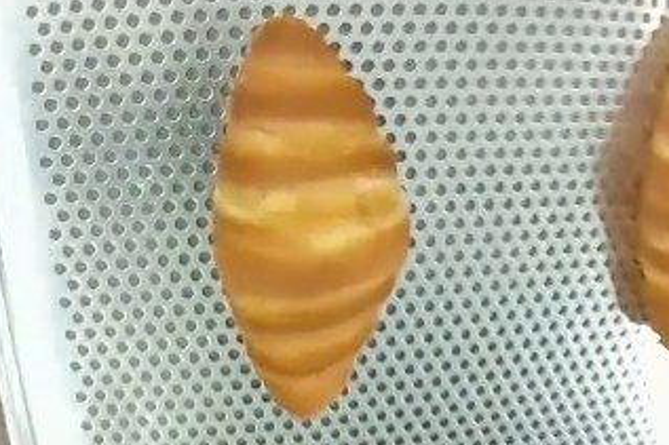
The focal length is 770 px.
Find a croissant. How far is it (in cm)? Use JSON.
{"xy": [311, 222], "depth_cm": 24.6}
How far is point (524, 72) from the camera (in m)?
0.285
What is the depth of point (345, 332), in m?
0.272
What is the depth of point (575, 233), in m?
0.312
